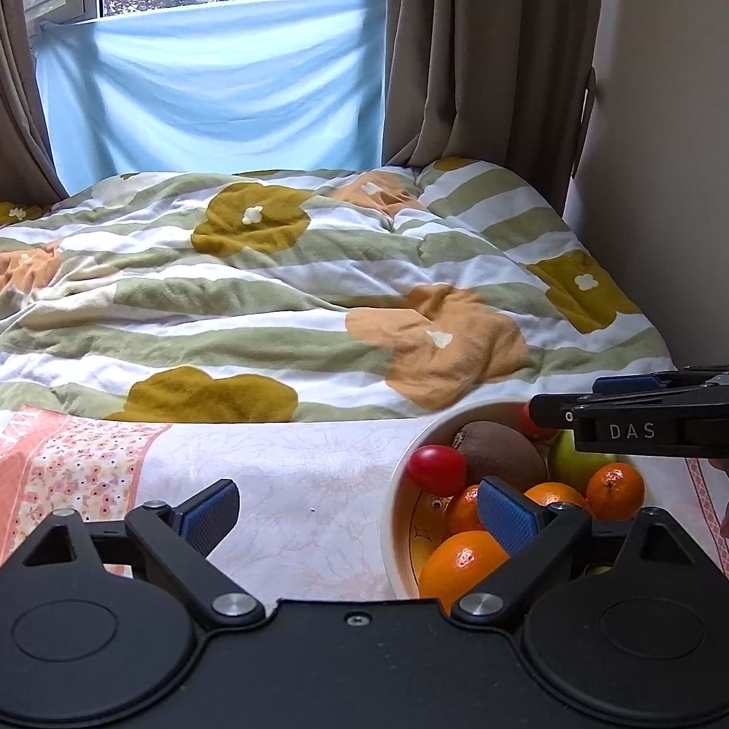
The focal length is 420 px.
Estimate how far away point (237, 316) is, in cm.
65.3
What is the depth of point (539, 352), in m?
0.629
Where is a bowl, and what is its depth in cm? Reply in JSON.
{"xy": [398, 504], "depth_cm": 24.0}
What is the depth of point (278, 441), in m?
0.310
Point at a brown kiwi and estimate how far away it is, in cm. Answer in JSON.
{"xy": [499, 458], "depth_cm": 24.7}
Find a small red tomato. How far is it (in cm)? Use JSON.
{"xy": [435, 469], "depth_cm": 24.1}
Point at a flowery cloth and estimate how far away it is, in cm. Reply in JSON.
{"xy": [281, 465], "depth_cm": 28.6}
